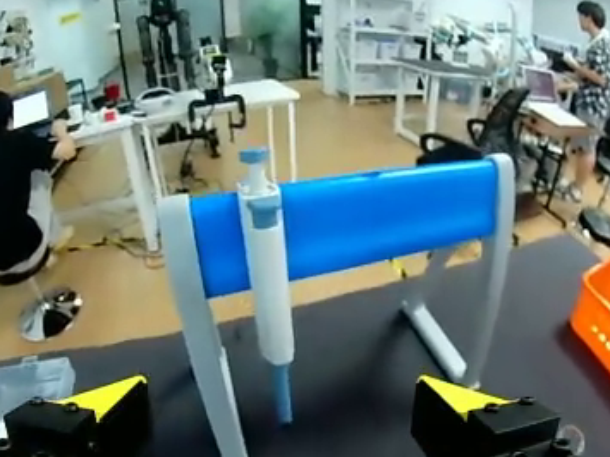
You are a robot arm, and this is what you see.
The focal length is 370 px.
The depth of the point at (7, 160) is 41.3 in.
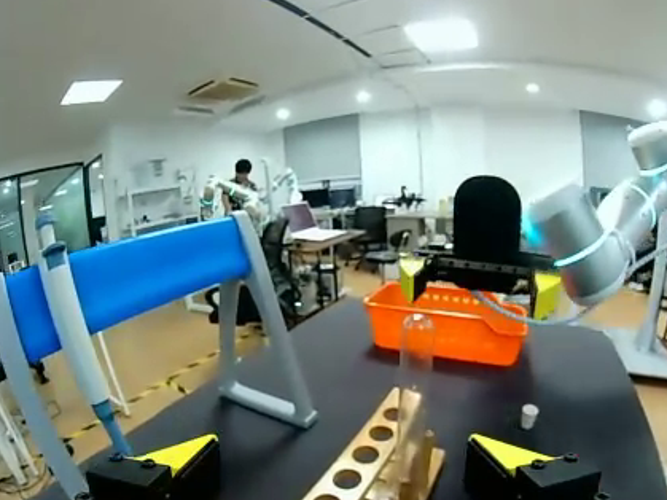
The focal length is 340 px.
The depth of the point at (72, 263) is 8.4 in.
